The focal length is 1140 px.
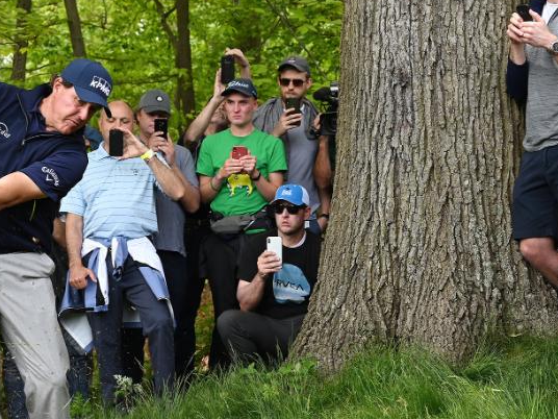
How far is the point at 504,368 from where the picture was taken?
5904 millimetres

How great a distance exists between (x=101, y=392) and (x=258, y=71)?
603cm

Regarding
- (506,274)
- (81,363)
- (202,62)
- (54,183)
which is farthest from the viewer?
(202,62)

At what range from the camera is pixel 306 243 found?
776 centimetres

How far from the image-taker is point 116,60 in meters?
13.8

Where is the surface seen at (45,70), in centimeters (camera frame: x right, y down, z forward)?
(-301, -179, 1445)

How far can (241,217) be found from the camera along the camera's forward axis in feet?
26.8

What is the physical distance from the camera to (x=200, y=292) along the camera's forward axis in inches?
340

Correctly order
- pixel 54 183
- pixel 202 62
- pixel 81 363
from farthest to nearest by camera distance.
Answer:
pixel 202 62, pixel 81 363, pixel 54 183

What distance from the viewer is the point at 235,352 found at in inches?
291

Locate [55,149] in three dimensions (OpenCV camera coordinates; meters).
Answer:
(-1.10, -0.30, 5.55)

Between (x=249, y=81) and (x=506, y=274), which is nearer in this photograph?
(x=506, y=274)

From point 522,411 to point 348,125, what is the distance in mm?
2292

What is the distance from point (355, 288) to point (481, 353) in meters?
0.80

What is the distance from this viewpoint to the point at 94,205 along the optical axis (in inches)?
316

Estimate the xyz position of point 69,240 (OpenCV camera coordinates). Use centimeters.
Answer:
(-147, 22, 789)

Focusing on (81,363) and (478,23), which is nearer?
(478,23)

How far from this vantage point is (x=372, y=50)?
6.64 m

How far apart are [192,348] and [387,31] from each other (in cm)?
310

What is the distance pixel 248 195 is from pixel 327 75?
17.6ft

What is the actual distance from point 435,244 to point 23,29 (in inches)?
263

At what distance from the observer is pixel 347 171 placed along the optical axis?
6.75m
